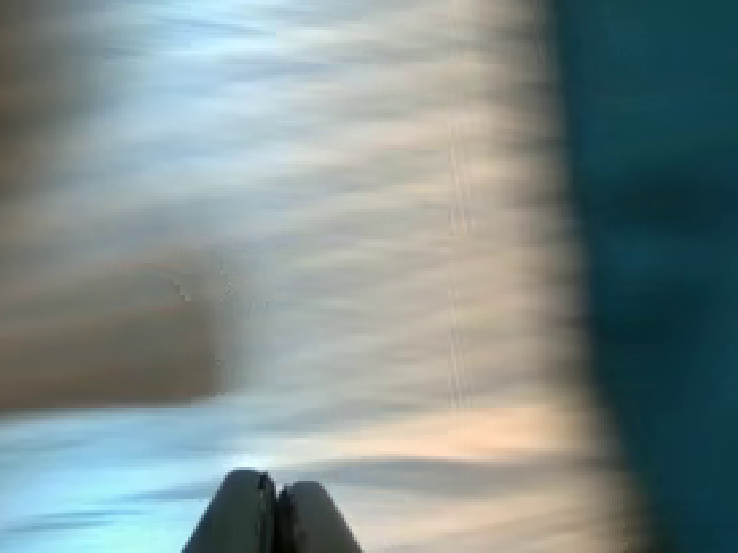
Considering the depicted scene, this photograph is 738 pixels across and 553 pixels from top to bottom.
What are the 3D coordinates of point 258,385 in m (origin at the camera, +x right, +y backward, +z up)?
(-0.014, -0.113, -0.014)

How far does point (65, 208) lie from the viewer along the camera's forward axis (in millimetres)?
95

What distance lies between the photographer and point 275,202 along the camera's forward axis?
10.4cm

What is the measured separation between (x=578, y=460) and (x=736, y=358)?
0.03m

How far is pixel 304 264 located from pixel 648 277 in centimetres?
5.4

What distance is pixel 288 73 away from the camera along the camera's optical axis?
0.10 m

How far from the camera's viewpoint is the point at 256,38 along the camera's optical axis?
0.316ft

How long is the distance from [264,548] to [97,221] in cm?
4.1

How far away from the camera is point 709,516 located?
15.7cm

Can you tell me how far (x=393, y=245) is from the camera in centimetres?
11.3

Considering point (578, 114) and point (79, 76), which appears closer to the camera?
point (79, 76)

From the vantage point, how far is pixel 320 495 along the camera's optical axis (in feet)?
0.28

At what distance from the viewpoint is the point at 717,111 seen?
0.13 metres

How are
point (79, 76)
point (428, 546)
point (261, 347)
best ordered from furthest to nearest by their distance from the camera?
point (428, 546) > point (261, 347) > point (79, 76)

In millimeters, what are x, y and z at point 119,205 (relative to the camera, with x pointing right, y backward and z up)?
(-29, -97, 8)

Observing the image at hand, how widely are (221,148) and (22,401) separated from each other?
38 millimetres

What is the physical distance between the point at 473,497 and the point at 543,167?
50 millimetres

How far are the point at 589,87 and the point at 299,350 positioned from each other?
0.169ft

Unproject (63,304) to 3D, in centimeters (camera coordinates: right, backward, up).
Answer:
(-3.5, -9.8, -0.3)

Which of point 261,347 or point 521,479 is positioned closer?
point 261,347

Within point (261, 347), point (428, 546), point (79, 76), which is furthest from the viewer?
point (428, 546)

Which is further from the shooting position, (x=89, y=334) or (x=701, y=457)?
(x=701, y=457)

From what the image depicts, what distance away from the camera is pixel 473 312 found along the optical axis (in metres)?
0.12
